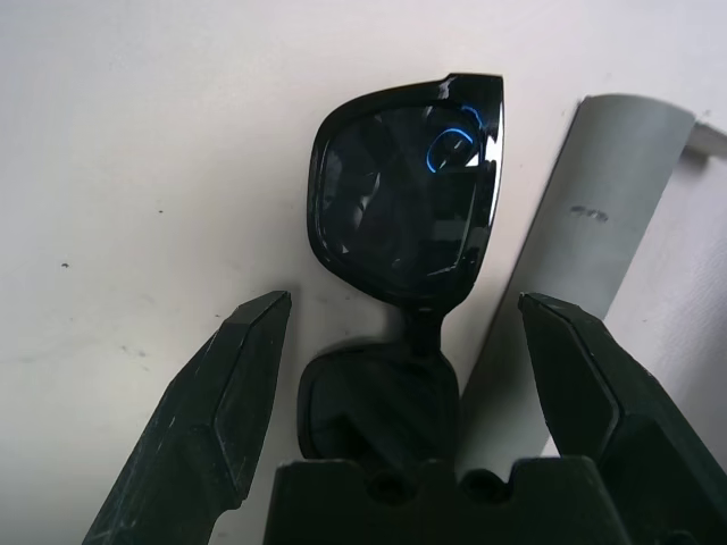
Prompt: How far away does the black sunglasses sit from the point where this was shot (cm)? Round it. Return JSON.
Response: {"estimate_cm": 12}

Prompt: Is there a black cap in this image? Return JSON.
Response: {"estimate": false}

